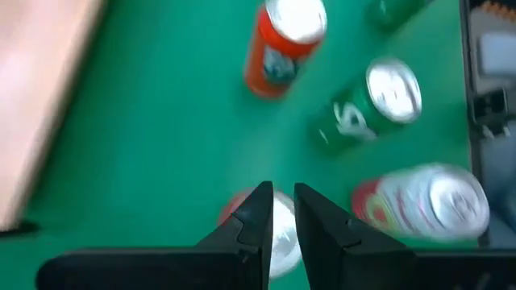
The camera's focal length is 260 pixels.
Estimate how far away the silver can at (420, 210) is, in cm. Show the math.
Real size ≈ 6.2 cm
Opposite edges: (420, 166), (420, 237)
Size in pixels = 237 - 166 = 71 px
Depth = focal length · real size / size in pixels = 260 · 6.2 / 71 = 22.7 cm
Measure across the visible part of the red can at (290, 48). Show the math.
Real size ≈ 5.8 cm
Opposite edges: (252, 39), (311, 53)
Size in pixels = √((311 - 252)² + (53 - 39)²) = 61 px
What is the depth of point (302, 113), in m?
0.340
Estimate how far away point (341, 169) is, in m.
0.332
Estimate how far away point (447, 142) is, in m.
0.374
